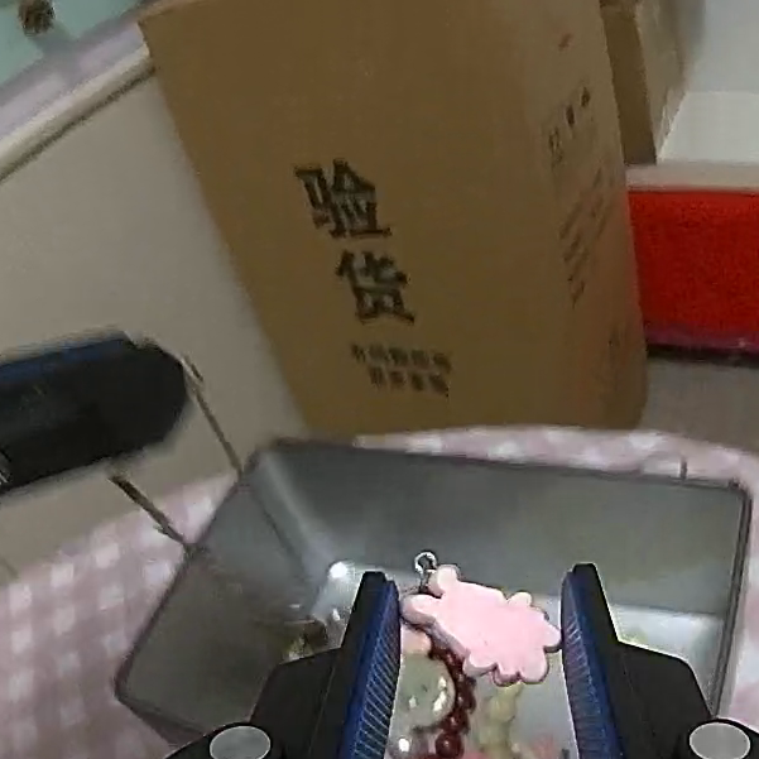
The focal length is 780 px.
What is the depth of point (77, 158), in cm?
78.2
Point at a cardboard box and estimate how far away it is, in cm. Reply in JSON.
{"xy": [644, 20], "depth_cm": 101.7}
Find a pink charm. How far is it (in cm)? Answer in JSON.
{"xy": [503, 635], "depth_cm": 12.9}
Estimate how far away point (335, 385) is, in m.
1.128
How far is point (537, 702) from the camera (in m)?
0.222
